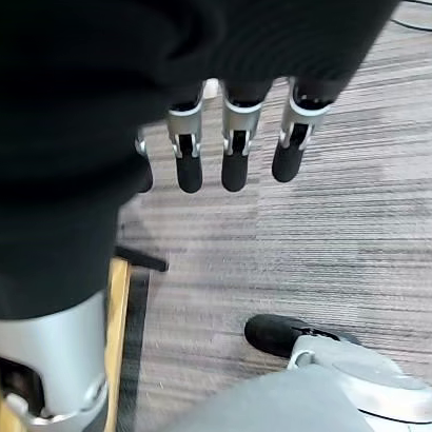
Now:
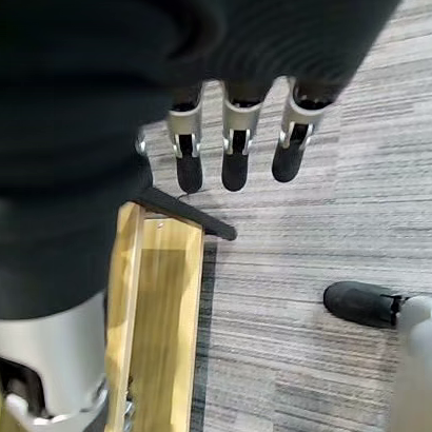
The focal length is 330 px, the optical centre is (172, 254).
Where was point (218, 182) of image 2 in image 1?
[152, 216]
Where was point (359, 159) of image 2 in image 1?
[276, 200]
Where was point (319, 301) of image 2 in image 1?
[241, 333]
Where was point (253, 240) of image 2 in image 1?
[183, 272]
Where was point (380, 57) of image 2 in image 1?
hidden
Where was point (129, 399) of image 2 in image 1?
out of view
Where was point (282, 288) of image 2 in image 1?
[209, 319]
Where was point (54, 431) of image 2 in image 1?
on the gripper
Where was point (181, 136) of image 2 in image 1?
on the gripper
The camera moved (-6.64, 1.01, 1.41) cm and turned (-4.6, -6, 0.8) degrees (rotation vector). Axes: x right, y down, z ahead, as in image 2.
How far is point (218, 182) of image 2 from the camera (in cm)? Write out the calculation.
Match in image 1: (152, 216)
Lens distortion: small
Corrected for the turn = (152, 216) rotated by (4.6, 6, -0.8) degrees = (186, 189)
Shift in x = 186 - 218 = -32 px
Pixels from centre = 186 - 172 = 14 px
Depth = (focal length * move right - pixels from centre * move ahead) / shift = (330 * (-6.64) - 14 * 1.41) / (-32) = (-2191.2 - 19.74) / (-32) = -2210.94 / (-32) = 69.1 cm
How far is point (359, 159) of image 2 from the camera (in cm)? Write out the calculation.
Match in image 1: (276, 200)
Lens distortion: small
Corrected for the turn = (276, 200) rotated by (4.6, 6, -0.8) degrees = (317, 168)
Shift in x = 317 - 359 = -42 px
Pixels from centre = 317 - 172 = 145 px
Depth = (focal length * move right - pixels from centre * move ahead) / shift = (330 * (-6.64) - 145 * 1.41) / (-42) = (-2191.2 - 204.45) / (-42) = -2395.65 / (-42) = 57.0 cm
